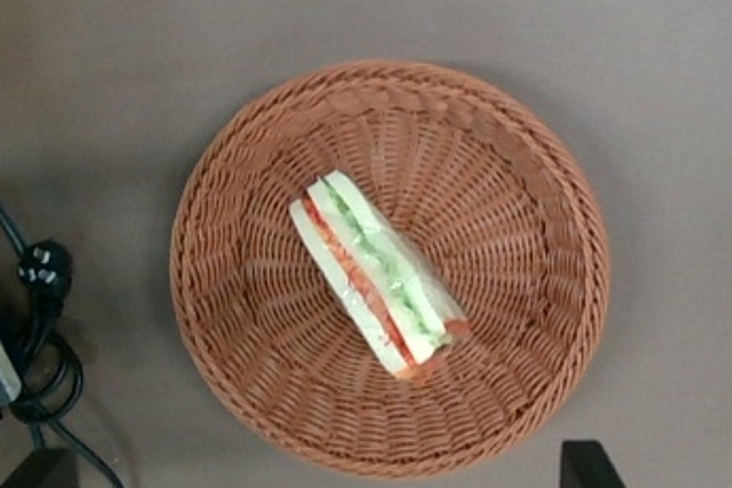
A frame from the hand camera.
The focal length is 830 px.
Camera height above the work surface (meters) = 0.578
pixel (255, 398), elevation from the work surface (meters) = 0.045
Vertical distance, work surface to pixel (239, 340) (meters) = 0.029
